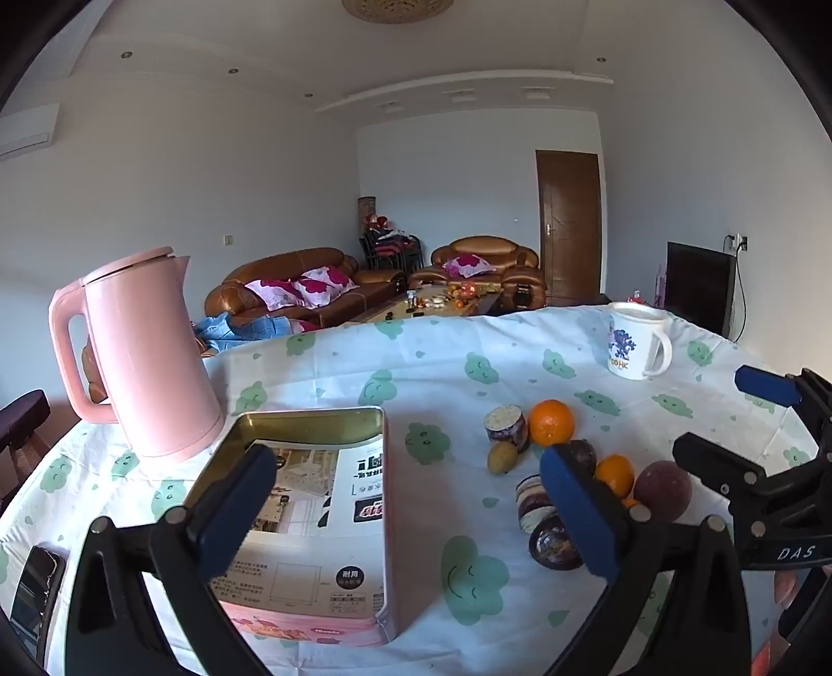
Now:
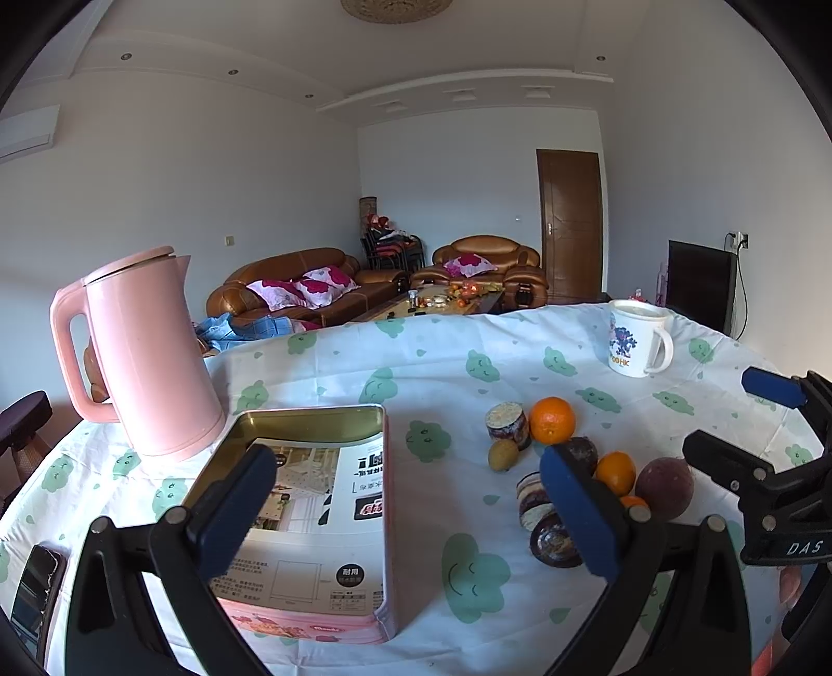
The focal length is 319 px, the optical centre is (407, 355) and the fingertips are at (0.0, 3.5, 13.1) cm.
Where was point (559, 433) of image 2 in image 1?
[558, 436]
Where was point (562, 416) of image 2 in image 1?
[561, 419]
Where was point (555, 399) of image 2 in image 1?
[554, 401]
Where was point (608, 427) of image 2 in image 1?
[607, 430]
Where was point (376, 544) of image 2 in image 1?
[376, 546]
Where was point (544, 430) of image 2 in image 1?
[543, 433]
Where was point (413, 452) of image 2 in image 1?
[412, 455]
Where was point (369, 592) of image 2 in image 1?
[369, 594]
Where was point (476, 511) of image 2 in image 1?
[475, 514]
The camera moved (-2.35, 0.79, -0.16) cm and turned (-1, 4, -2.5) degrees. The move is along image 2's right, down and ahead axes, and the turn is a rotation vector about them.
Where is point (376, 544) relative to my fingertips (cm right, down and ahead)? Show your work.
Match in image 1: (376, 546)
Lens distortion: too large to triangulate
Estimated depth ≈ 19.4 cm
Right of the camera ≈ -2.1 cm
Down from the camera ≈ 13.1 cm
From the fingertips = (right, down, depth) - fingertips = (-2.1, 13.1, 19.4) - (0.0, 3.5, 13.1) = (-2.1, 9.6, 6.3) cm
Between the fingers? no
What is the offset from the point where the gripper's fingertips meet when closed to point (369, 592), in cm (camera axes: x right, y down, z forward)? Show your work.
Match in image 1: (369, 594)
Lens distortion: too large to triangulate
Estimated depth ≈ 15.7 cm
Right of the camera ≈ -2.3 cm
Down from the camera ≈ 14.7 cm
From the fingertips = (right, down, depth) - fingertips = (-2.3, 14.7, 15.7) - (0.0, 3.5, 13.1) = (-2.3, 11.2, 2.6) cm
Between the fingers? no
